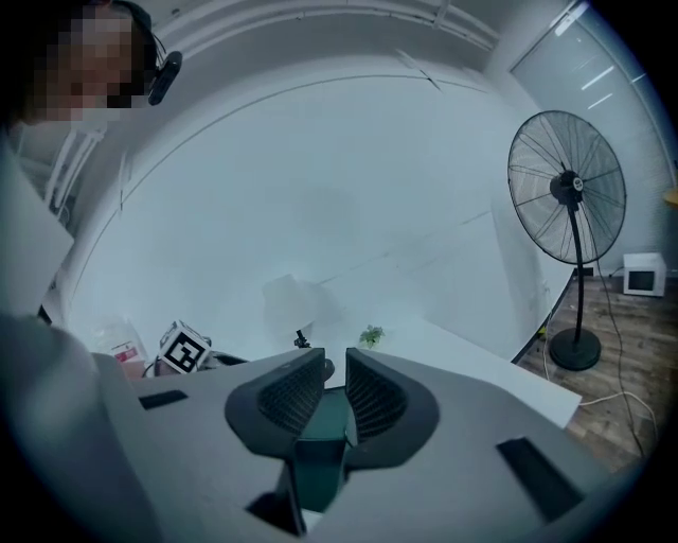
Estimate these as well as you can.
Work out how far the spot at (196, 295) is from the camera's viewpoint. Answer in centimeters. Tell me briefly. 60.9 cm.
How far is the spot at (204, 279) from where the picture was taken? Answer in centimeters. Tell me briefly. Roughly 61.2 cm from the viewpoint.
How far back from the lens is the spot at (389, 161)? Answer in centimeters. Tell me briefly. 65.1 cm from the camera.
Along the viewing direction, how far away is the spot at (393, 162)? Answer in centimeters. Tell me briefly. Around 65.1 cm.
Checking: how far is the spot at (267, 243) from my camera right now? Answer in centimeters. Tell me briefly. 62.6 cm, roughly.
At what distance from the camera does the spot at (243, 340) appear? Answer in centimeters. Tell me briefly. The depth is 61.7 cm.
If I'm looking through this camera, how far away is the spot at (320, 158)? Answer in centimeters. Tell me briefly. Maybe 63.7 cm.
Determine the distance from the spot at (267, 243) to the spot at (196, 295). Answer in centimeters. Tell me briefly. About 44.7 cm.
